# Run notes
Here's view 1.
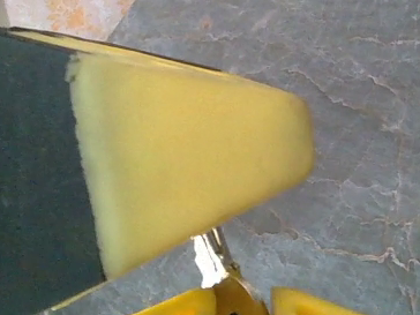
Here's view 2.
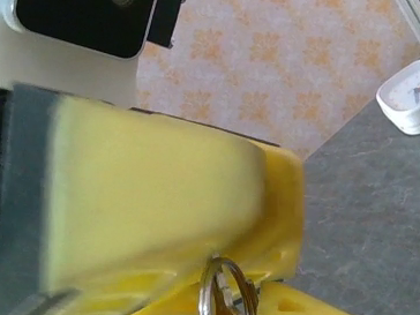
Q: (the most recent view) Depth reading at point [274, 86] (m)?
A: about 0.727 m
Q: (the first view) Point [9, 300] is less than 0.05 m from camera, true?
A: no
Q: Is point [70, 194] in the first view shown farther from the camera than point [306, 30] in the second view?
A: no
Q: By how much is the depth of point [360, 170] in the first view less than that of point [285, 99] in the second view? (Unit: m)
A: 0.500 m
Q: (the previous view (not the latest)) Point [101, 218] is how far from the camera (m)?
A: about 0.068 m
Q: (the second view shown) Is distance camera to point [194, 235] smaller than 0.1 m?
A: yes
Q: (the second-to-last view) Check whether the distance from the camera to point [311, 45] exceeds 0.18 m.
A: yes
